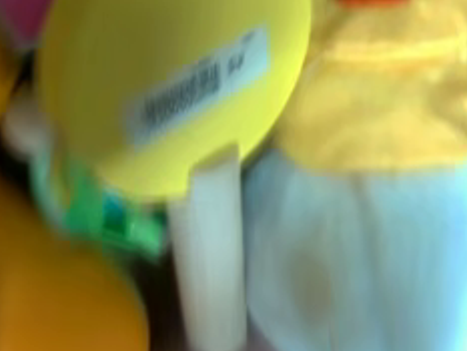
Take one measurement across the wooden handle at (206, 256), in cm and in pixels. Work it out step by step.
True size ≈ 1.3 cm
Edges: (175, 258), (243, 255)
Apparent size = √((243 − 175)² + (258 − 255)²) = 68 px
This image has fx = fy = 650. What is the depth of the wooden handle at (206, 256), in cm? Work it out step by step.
Distance from the camera = focal length × true size ÷ apparent size = 650 × 1.3 ÷ 68 = 12.4 cm
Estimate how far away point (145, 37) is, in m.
0.10
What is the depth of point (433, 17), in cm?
11.9
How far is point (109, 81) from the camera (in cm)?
9.6
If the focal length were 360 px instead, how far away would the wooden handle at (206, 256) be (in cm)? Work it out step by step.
Distance from the camera = focal length × true size ÷ apparent size = 360 × 1.3 ÷ 68 = 6.9 cm
